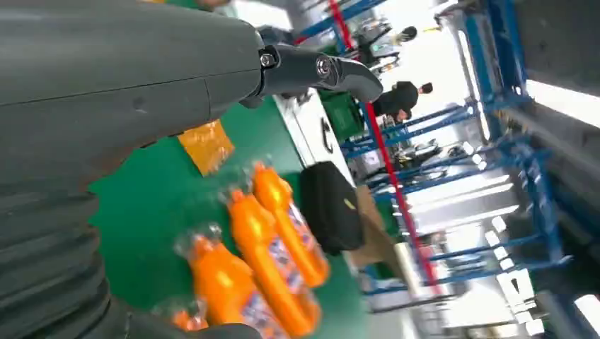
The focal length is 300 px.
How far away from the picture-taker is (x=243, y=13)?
845 millimetres

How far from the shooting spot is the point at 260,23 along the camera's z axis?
36.01 inches

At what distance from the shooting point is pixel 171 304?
14.17 inches
